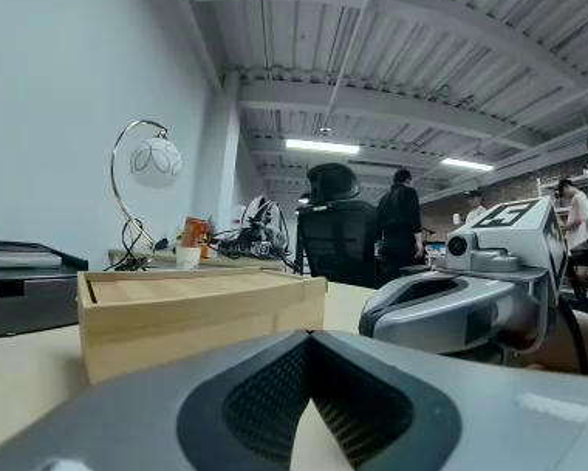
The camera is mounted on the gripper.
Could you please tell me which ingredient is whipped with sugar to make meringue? Egg whites
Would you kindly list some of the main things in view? Box, lamp, office chair, grippers, people, ceiling lights
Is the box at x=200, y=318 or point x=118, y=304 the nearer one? Point x=118, y=304.
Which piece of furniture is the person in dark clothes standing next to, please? A black office chair
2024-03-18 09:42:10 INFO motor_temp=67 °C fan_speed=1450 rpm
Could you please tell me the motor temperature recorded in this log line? 67 °C
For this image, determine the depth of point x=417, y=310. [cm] About 11 centimetres.
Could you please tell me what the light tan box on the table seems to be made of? Wood
